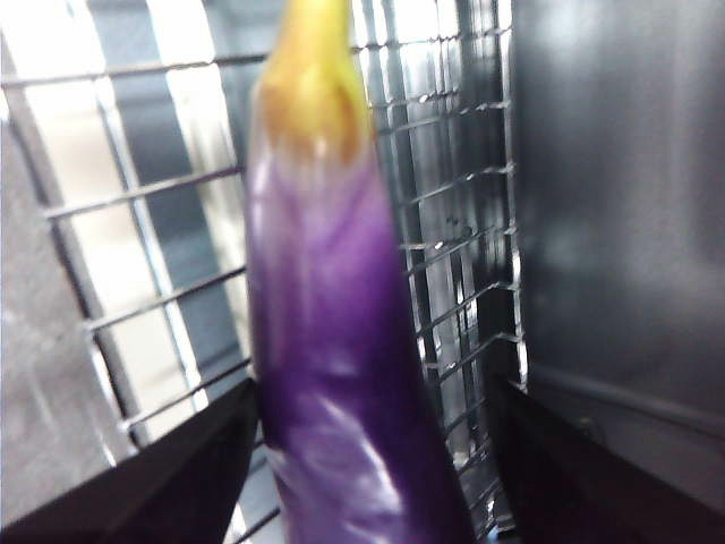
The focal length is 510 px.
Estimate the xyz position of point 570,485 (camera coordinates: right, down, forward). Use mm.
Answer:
(31, 33, 80)

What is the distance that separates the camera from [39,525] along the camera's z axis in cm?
6.7

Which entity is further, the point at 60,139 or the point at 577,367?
the point at 577,367

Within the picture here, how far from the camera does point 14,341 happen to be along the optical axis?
0.501ft

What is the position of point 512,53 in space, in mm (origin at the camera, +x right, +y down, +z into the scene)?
(71, -109, 258)

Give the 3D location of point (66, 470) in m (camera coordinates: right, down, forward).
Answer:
(-0.101, 0.066, 0.169)

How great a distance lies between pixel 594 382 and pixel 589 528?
0.254m

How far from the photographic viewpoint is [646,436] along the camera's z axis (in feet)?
0.980

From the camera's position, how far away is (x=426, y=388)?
11.9cm

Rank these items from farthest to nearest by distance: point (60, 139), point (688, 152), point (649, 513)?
point (688, 152) > point (60, 139) > point (649, 513)

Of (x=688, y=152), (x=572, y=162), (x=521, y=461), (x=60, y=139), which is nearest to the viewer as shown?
(x=521, y=461)

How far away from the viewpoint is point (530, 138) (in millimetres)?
269

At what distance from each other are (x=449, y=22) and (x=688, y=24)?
101 mm

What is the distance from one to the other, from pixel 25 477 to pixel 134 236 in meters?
0.083

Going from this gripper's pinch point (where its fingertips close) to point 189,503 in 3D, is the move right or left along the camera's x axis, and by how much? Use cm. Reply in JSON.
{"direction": "left", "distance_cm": 3.1}

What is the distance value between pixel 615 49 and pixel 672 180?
6.6 centimetres

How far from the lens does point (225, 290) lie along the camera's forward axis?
203 mm

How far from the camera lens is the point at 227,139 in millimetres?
185

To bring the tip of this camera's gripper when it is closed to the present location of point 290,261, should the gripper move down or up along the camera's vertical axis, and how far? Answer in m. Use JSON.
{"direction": "up", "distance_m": 0.032}

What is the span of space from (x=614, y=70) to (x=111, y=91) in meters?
0.211

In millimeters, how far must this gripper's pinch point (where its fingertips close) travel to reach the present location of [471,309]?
175

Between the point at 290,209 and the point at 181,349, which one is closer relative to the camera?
the point at 290,209

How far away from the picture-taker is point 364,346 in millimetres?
108

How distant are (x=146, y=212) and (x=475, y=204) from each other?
165 millimetres

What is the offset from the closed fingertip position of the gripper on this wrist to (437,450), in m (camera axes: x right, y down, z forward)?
(0.014, 0.011, -0.008)

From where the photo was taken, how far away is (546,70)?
25.3cm

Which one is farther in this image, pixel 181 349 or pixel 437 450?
pixel 181 349
